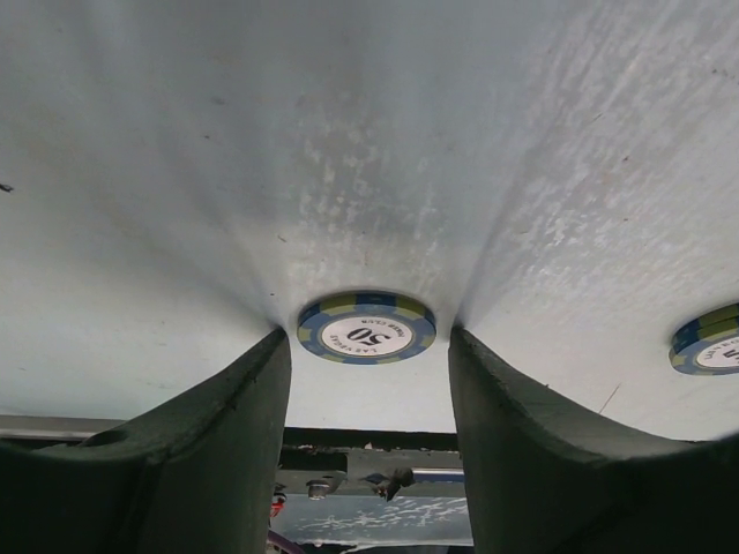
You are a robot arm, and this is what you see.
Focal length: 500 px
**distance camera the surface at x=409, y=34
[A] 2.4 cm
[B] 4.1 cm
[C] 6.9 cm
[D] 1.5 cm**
C

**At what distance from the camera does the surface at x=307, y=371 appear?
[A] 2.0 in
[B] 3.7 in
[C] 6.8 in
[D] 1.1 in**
C

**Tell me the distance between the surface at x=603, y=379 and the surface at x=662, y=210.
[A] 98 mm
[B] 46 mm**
A

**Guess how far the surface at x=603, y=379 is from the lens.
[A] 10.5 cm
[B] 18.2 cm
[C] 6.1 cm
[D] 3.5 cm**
B

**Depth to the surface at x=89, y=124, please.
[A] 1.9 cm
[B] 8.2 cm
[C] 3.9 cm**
B

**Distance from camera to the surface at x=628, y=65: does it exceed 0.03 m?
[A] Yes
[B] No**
A

